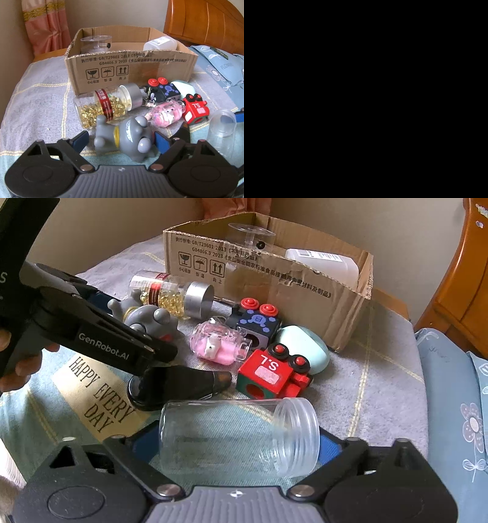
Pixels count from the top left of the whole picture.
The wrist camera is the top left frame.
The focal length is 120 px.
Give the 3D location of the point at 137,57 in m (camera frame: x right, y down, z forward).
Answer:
(0.025, -0.064, 0.177)

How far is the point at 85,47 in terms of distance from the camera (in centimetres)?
27.5

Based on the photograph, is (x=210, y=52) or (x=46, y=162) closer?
(x=46, y=162)

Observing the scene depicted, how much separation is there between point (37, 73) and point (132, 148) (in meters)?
0.291

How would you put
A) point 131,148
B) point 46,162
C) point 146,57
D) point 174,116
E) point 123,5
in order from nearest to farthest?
point 46,162
point 131,148
point 174,116
point 146,57
point 123,5

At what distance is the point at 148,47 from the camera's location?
218 mm

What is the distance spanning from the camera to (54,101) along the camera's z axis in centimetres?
19.0

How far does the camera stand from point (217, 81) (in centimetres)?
48.0

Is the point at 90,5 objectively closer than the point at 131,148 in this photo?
No

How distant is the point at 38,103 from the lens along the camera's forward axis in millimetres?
182

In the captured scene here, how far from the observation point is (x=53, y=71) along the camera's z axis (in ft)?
0.837

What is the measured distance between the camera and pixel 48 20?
1.363 ft

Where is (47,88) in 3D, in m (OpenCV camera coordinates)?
(-0.152, -0.024, 0.212)

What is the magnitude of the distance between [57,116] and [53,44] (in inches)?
21.10

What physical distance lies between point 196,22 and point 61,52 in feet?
2.991

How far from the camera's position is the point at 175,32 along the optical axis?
67.8 centimetres

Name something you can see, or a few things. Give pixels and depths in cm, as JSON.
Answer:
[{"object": "grey hippo toy", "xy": [127, 137], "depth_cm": 11.6}, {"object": "cardboard box", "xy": [132, 67], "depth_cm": 18.9}]

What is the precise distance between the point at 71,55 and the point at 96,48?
10.8 centimetres
